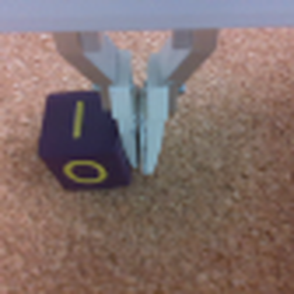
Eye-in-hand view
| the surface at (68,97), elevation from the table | 4.2 cm |
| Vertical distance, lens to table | 17.2 cm |
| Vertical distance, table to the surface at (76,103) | 4.3 cm |
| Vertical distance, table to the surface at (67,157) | 3.8 cm |
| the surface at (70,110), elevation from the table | 4.2 cm |
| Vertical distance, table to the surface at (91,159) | 3.7 cm |
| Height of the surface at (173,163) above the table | 0.0 cm |
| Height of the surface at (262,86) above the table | 0.0 cm |
